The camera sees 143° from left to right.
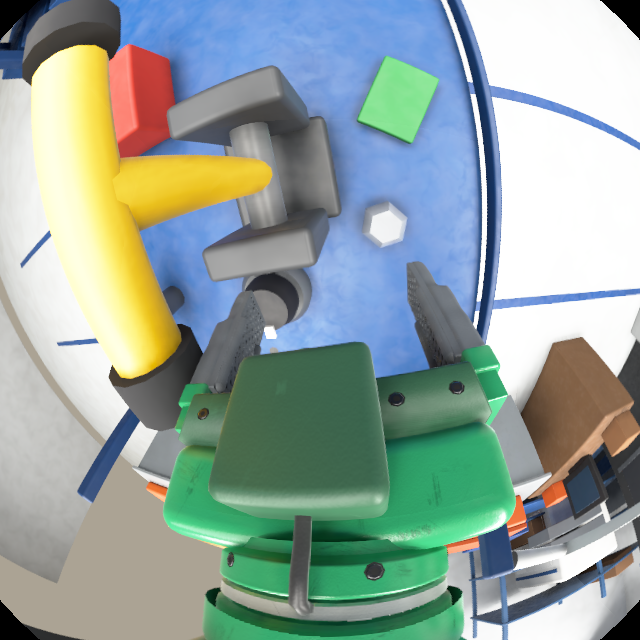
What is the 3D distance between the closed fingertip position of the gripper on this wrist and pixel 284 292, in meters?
0.250

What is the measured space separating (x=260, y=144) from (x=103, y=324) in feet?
0.778

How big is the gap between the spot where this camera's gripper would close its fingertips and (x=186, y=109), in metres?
0.223

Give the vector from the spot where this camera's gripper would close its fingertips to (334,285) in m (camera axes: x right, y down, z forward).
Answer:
(0.019, -0.046, 0.302)

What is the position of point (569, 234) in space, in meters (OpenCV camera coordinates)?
(1.556, -0.533, 0.990)

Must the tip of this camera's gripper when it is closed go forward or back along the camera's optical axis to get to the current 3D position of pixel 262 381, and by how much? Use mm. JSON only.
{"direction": "back", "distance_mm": 105}

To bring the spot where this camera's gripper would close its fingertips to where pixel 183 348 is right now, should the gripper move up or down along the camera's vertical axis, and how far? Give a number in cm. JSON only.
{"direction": "down", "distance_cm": 2.9}

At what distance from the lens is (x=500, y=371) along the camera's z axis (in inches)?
62.78

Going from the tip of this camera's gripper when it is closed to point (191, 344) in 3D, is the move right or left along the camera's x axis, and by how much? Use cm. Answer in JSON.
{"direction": "left", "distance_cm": 6.7}

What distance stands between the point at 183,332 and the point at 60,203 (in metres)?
0.086

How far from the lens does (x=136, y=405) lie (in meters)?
0.091

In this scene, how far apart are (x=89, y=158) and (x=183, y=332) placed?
0.093 metres

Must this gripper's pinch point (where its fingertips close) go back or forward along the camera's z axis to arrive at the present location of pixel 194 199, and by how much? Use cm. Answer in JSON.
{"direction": "back", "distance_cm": 3.0}

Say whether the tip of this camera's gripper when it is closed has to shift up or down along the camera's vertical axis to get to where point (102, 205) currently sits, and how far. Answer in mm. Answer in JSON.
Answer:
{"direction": "up", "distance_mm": 26}

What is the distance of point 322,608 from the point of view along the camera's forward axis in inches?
0.97

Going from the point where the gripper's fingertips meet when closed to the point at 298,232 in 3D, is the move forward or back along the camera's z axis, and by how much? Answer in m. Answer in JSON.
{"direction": "forward", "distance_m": 0.062}

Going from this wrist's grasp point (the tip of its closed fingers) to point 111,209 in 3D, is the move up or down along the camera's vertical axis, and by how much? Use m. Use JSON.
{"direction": "up", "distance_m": 0.026}

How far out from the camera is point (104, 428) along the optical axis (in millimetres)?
3426

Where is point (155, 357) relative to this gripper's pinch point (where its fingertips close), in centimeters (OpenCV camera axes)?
(-7.7, 3.2, -6.4)

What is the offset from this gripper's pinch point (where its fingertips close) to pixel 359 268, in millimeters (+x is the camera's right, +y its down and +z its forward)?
(62, -74, 279)
